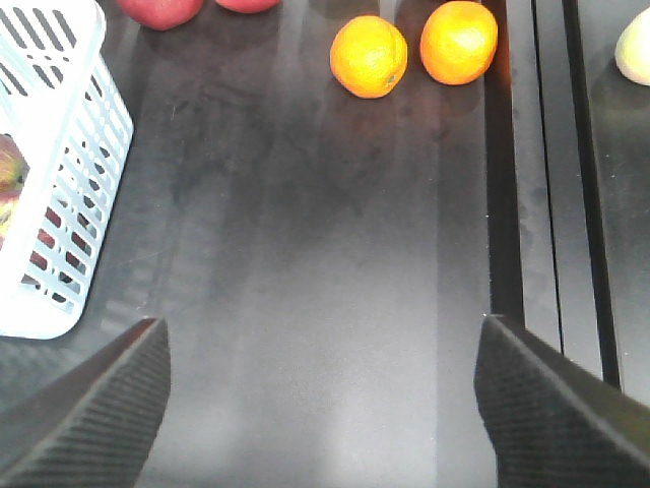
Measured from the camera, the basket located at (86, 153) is 398 mm away.
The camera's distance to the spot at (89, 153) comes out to 404 mm.
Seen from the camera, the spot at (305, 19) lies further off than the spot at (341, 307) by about 125 mm.
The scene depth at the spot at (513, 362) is 101 mm.
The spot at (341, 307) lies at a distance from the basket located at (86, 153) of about 239 mm.
